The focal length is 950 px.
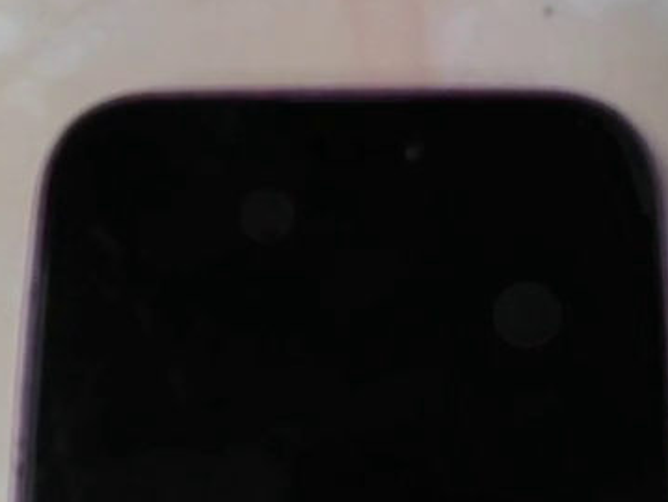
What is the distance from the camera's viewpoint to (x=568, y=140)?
0.110 meters

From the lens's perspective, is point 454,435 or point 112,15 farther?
point 112,15

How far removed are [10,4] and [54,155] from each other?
0.029m

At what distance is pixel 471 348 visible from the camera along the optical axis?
0.102m

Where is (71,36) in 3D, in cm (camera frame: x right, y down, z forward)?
(-3.5, -2.9, 12.3)

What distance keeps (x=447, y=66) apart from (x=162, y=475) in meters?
0.063

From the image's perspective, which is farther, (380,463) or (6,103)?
(6,103)

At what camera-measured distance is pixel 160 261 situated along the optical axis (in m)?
0.105

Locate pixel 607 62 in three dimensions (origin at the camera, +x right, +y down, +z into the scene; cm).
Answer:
(3.7, -2.5, 12.4)

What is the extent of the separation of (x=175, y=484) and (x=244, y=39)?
5.8 cm

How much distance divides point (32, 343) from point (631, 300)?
6.8 cm

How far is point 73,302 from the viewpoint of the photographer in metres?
0.104

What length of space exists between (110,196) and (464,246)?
4.1 centimetres

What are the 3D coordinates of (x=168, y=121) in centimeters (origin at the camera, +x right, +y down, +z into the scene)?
(-1.9, -1.5, 11.0)

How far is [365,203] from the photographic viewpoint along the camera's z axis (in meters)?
0.107

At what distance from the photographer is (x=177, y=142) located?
109mm

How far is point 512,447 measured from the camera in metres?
0.099

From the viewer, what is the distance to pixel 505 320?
4.07 inches

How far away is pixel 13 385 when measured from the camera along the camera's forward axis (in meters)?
0.109

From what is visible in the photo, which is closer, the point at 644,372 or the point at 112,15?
the point at 644,372

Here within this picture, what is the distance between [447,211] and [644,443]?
0.034m
